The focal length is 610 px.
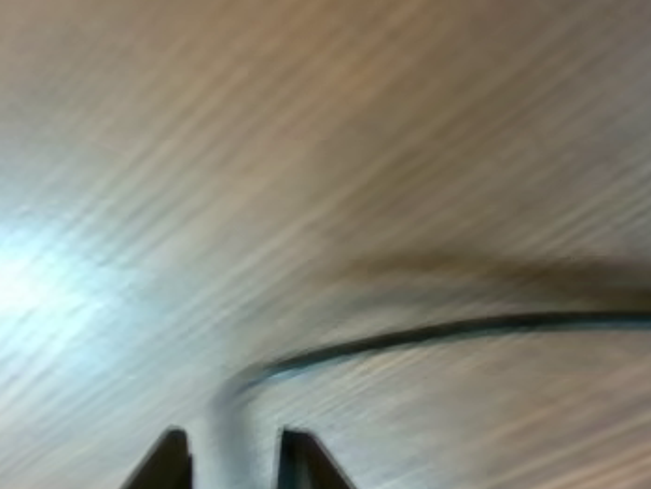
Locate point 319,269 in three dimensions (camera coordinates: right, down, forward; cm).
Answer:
(-0.2, 0.5, 12.1)

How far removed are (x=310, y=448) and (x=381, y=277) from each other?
1.74 inches

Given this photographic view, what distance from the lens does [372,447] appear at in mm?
135

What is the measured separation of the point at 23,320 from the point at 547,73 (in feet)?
0.40

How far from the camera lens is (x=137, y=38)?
0.11 metres

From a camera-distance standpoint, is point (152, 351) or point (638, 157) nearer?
point (638, 157)

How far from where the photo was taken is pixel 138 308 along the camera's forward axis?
130 millimetres

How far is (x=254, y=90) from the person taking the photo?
110mm

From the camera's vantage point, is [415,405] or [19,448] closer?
[415,405]

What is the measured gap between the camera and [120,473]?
0.485 ft

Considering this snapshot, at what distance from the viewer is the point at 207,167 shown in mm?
116

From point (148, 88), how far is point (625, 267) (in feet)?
0.30

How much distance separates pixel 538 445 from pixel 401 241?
5.1 centimetres

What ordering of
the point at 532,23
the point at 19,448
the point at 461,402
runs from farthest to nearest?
the point at 19,448 > the point at 461,402 > the point at 532,23

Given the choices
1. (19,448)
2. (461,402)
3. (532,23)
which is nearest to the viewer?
(532,23)

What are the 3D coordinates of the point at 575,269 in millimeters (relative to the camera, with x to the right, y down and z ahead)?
(44, 4, 115)

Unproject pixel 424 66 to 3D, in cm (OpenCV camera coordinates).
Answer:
(1.6, -3.0, 10.6)

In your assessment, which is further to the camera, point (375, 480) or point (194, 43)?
point (375, 480)

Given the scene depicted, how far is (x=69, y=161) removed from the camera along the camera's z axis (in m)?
0.12

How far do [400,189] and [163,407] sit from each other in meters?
0.07

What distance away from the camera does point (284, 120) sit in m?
0.11

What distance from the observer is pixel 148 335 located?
132 millimetres

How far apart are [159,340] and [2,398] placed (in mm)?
50
